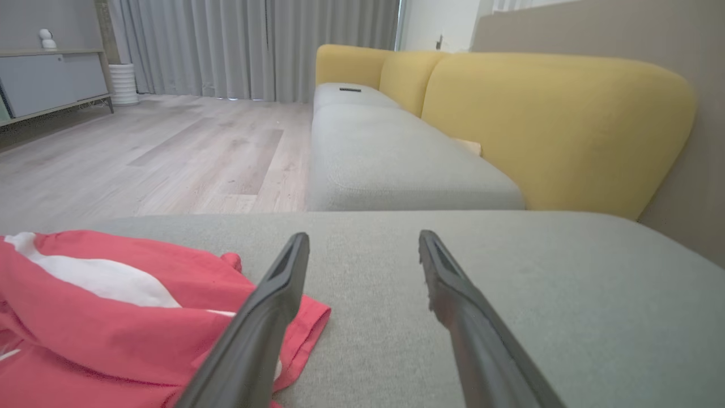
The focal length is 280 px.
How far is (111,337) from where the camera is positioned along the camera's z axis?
146 millimetres

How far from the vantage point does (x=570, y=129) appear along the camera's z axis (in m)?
0.667

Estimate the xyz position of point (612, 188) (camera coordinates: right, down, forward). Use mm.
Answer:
(626, -71, 674)

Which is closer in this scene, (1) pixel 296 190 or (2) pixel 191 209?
(2) pixel 191 209

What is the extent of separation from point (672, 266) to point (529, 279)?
0.289 meters

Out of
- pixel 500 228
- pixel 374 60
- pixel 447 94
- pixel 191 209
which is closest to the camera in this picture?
pixel 500 228

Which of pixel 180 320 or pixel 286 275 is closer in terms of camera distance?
pixel 286 275

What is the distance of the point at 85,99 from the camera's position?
1.978 m

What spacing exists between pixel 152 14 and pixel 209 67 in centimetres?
72.8

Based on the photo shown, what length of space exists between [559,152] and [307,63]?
11.018 ft

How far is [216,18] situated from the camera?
2963 millimetres

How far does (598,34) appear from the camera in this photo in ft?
2.951

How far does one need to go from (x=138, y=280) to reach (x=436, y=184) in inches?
24.58

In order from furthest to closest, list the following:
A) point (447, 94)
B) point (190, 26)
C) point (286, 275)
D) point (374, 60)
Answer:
point (190, 26)
point (374, 60)
point (447, 94)
point (286, 275)

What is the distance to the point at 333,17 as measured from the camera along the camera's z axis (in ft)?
10.341

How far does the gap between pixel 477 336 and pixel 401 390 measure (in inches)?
7.30

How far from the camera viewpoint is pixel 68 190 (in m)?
1.143

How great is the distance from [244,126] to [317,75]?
0.938m

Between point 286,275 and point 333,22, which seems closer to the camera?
point 286,275

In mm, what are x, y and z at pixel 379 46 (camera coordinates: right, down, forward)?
(202, -2092, 3359)

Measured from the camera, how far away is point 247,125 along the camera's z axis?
91.07 inches

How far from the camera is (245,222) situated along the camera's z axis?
1.364 feet

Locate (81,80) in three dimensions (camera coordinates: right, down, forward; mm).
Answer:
(-2077, -1010, 1925)
